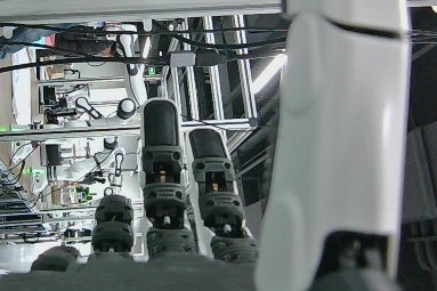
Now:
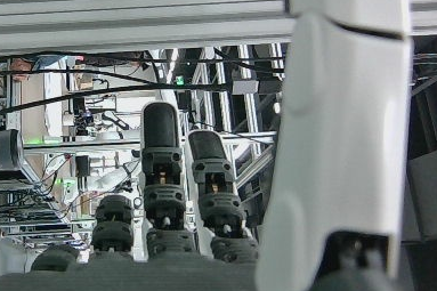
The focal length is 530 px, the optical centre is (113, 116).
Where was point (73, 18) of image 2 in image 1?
out of view
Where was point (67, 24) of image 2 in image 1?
out of view
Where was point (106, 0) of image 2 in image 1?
out of view
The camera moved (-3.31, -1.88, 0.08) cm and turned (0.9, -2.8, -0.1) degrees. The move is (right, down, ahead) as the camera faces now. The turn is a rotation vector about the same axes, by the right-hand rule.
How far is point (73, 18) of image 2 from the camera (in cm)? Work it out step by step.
In image 1: out of view, so can't triangulate
Estimated depth ≈ 46.4 cm
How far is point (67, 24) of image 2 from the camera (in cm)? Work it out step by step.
In image 1: out of view, so can't triangulate
Estimated depth ≈ 46.5 cm
